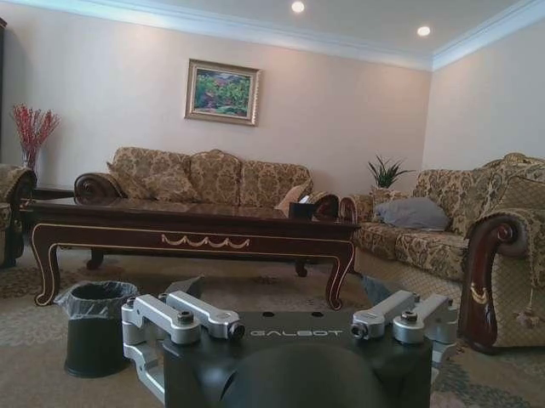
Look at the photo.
(1) What's the camera depth reading for the bin at pixel 95,327 (feet)? Return JSON.
Solution: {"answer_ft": 3.6}
(2) Depth reading at the table at pixel 187,230 (feet)? Return JSON.
Solution: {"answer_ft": 5.7}
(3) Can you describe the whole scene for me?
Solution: Ornate sofas with floral upholstery and carved dark wood stand around a long, polished coffee table, with a framed colourful painting on the pale wall behind. A vase of red stems stands on the left and a green potted plant sits in the corner on the right. In the foreground, a black bin with a plastic liner stands on the patterned carpet beside a black and silver robot gripper.
(4) distance the bin at pixel 95,327 and the table at pixel 187,230
Answer in feet. Return JSON.
Solution: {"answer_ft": 2.4}
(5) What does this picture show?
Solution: It shows a formal living room with patterned sofas around a dark wooden coffee table, seen from behind a robot's gripper.
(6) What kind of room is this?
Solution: A living room
